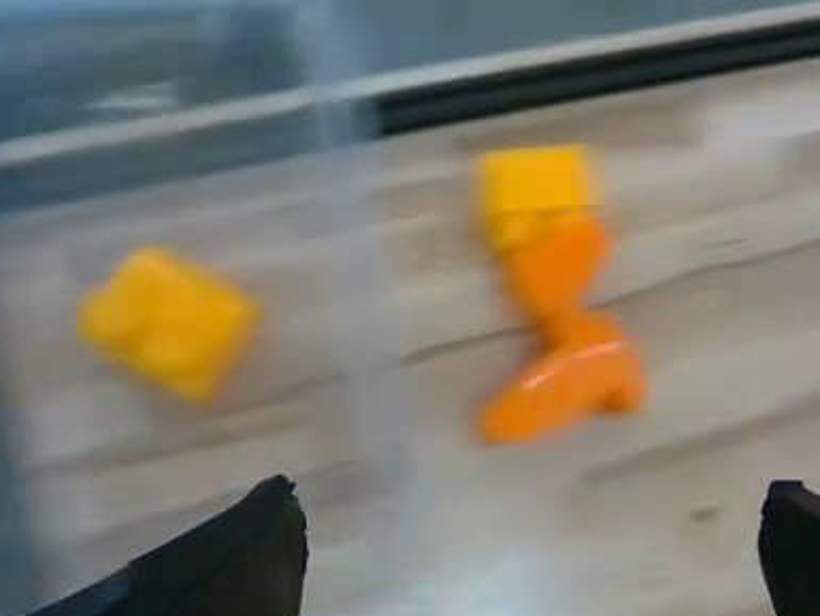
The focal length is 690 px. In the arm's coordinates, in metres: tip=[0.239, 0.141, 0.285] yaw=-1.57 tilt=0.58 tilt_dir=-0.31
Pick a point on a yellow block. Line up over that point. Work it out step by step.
Yellow block: at (169, 320)
Going straight down, the gripper lands at: (395, 524)
Error right in the picture ≈ -0.117 m
Error up in the picture ≈ 0.099 m
Picture right, in the arm's axes = (cos(yaw), sin(yaw)) = (cos(-1.57), sin(-1.57)) = (0.001, -1.000)
Picture up, in the arm's axes = (-sin(yaw), cos(yaw)) = (1.000, 0.001)
Move = error right · picture right + error up · picture up = -0.117 · (0.001, -1.000) + 0.099 · (1.000, 0.001) = (0.099, 0.117) m
Goal = tip + move = (0.239, 0.141) + (0.099, 0.117) = (0.338, 0.258) m
Distance to move = √(0.099² + 0.117²) = 0.153 m
Lined up already (within 0.02 m)? 0.153 ≥ 0.02, so no
